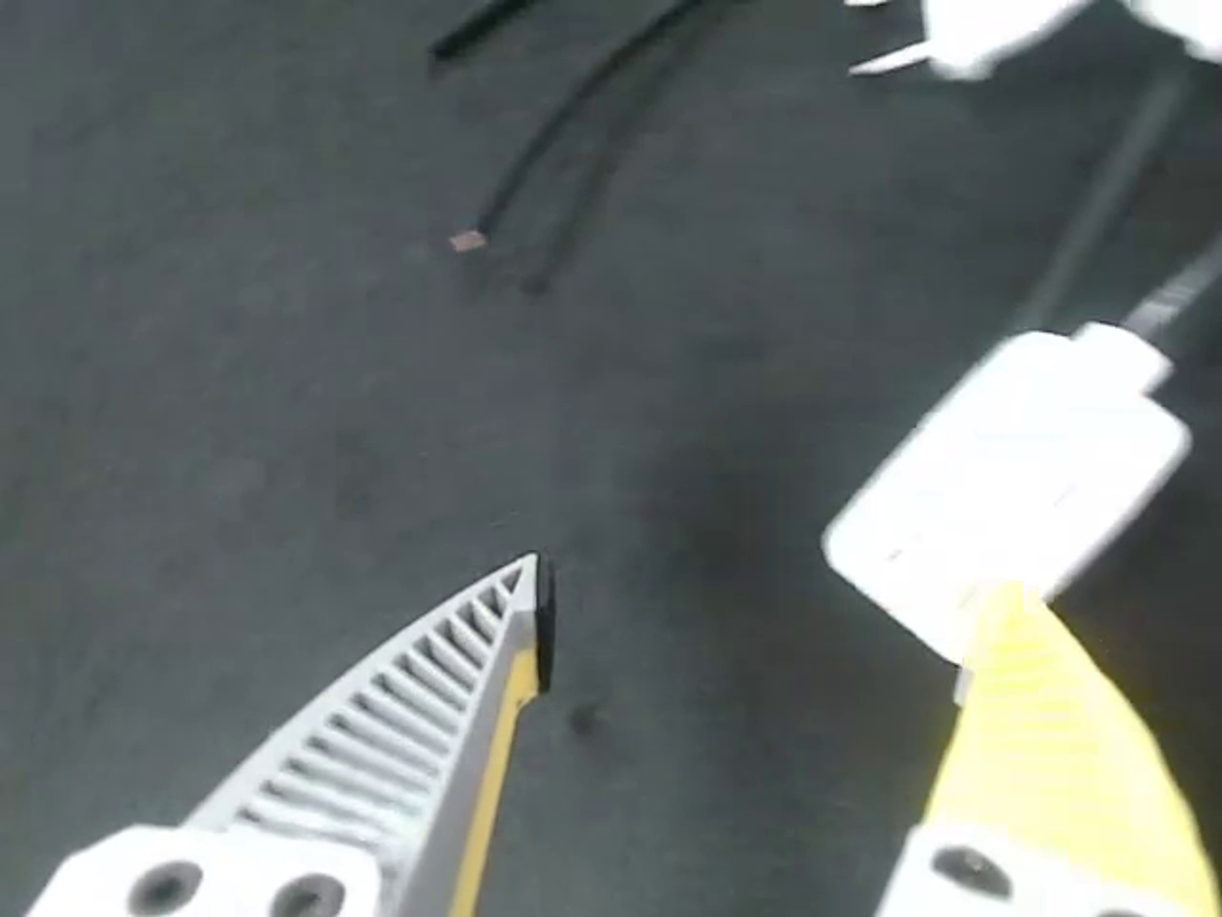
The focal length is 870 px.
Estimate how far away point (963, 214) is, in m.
0.16
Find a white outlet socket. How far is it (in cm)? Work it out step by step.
Position in the image: (1012, 497)
Opposite edges: (892, 616), (1142, 343)
Size in pixels = √((1142 − 892)² + (616 − 343)²) = 370 px
Real size ≈ 5.7 cm
Distance from the camera = focal length × real size ÷ size in pixels = 870 × 5.7 ÷ 370 = 13.4 cm
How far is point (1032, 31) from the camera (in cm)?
15.0
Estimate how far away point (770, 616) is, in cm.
15.8
